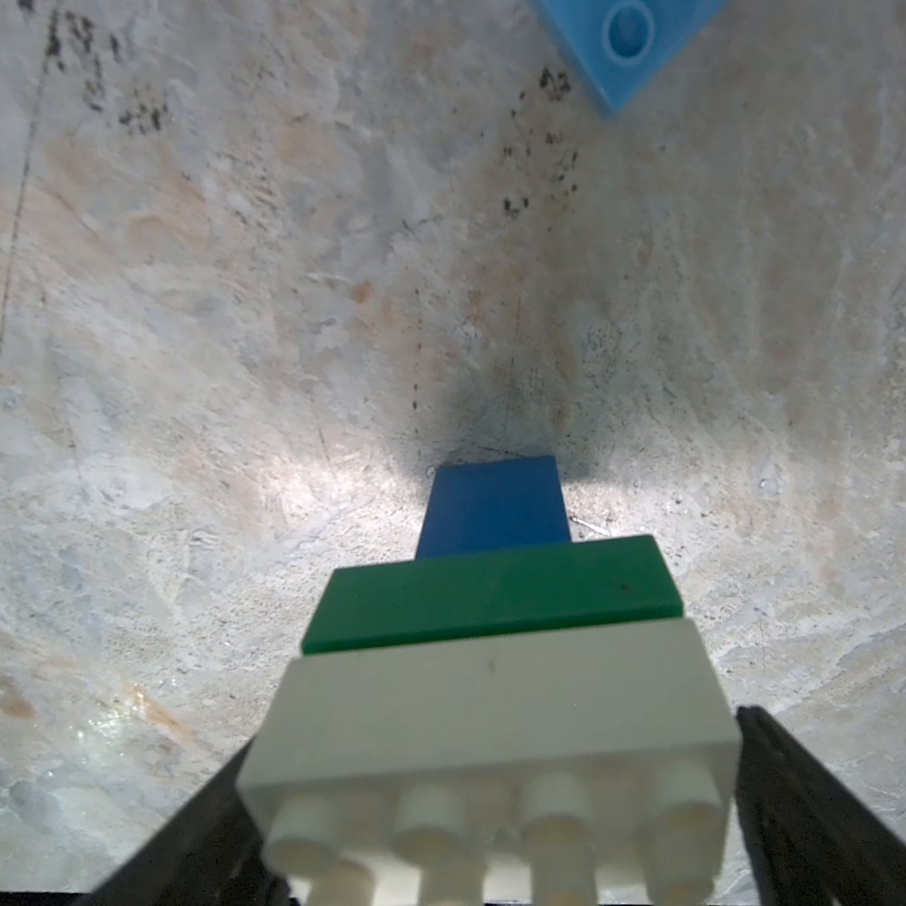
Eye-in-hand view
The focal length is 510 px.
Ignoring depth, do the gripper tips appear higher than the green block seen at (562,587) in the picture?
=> No.
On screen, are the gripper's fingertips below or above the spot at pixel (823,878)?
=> Above.
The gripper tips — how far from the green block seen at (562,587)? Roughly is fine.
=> 0.03 metres.
